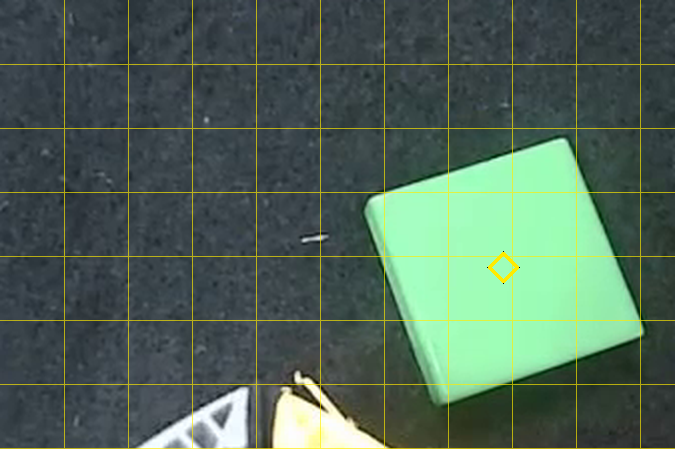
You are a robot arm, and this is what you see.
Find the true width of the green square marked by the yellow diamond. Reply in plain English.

Measured across, the green square marked by the yellow diamond comes to 35 millimetres.

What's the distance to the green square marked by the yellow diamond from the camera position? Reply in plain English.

Along the camera's viewing axis, the green square marked by the yellow diamond is 145 millimetres out.

